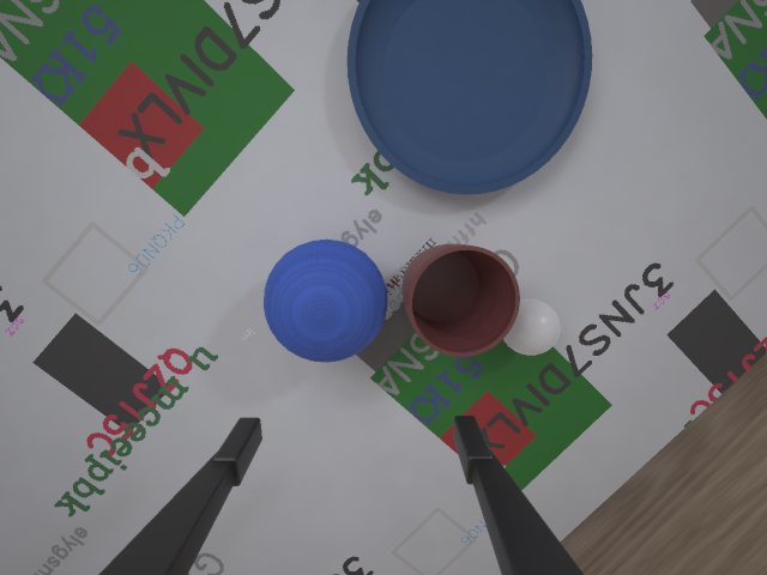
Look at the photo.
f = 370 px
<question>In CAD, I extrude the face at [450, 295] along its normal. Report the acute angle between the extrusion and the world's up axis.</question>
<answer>0°.</answer>
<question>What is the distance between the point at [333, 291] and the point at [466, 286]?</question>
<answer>0.097 m.</answer>
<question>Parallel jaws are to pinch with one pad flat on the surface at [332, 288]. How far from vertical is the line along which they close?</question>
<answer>23°.</answer>
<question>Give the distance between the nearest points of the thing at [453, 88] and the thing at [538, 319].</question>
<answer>0.068 m.</answer>
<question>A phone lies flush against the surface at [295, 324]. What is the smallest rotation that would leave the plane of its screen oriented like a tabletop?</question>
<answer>23°.</answer>
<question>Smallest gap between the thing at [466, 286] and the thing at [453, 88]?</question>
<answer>0.030 m.</answer>
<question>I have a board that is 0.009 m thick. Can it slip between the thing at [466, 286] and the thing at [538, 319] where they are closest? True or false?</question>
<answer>True.</answer>
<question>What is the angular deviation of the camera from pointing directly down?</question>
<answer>10°.</answer>
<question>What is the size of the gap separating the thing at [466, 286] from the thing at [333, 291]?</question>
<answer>0.009 m.</answer>
